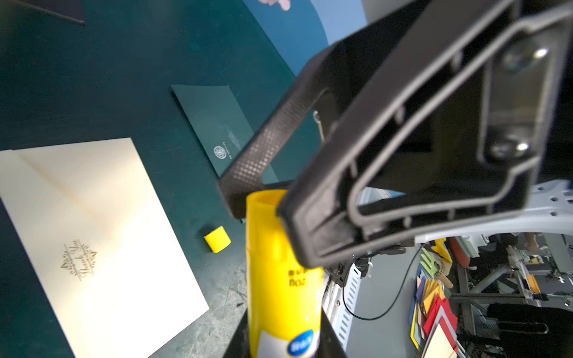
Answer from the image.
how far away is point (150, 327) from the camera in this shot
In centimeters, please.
That's 20.6 centimeters.
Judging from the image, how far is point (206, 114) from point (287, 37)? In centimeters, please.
Estimated: 32.2 centimeters.
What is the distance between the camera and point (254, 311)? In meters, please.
Around 0.065 meters.
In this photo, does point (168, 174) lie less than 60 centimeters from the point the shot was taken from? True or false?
true
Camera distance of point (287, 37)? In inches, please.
Estimated at 19.2 inches.
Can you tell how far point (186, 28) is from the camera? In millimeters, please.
340 millimeters from the camera.
